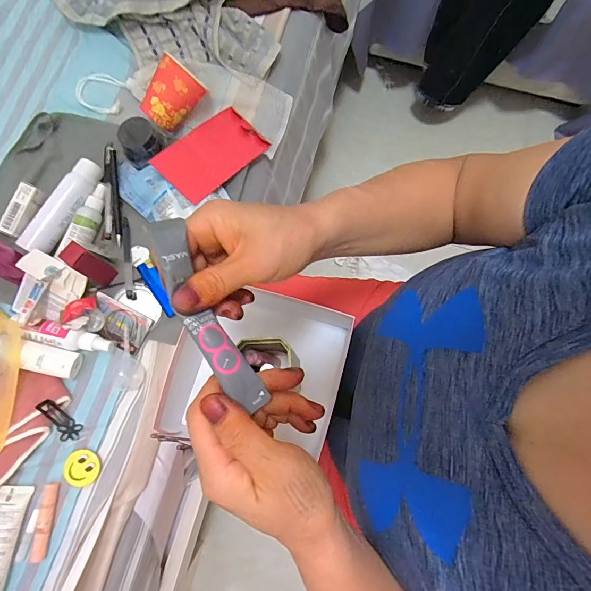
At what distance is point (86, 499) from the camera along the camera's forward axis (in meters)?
0.464

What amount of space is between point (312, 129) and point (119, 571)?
2.663 feet

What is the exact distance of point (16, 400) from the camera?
465 mm

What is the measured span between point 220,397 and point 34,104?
633 millimetres

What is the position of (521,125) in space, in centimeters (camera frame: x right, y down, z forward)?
(68.7, -51.9, 114.7)

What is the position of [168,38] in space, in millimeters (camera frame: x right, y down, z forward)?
(-207, -418, 613)

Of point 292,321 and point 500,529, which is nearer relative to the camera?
point 500,529

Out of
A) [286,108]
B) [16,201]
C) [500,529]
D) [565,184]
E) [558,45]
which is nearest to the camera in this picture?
[500,529]

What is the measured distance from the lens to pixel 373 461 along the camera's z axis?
11.53 inches

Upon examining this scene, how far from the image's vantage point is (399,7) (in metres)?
0.954

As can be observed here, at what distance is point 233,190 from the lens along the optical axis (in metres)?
0.552

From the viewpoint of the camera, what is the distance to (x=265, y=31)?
0.597 meters

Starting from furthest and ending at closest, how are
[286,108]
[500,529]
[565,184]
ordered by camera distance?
[286,108] → [565,184] → [500,529]

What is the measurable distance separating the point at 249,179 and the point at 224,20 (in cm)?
26.0

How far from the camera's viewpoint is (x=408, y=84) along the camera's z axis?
1.165m

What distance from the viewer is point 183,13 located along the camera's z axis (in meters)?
0.589

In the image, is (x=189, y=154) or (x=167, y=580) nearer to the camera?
(x=189, y=154)

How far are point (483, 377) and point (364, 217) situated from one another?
0.146 metres

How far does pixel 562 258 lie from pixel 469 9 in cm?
111.7

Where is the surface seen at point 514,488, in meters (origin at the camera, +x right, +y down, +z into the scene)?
(0.119, 0.105, 0.205)

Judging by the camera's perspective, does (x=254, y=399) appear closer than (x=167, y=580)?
Yes

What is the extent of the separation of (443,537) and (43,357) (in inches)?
18.70

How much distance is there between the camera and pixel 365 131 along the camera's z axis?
1185 millimetres
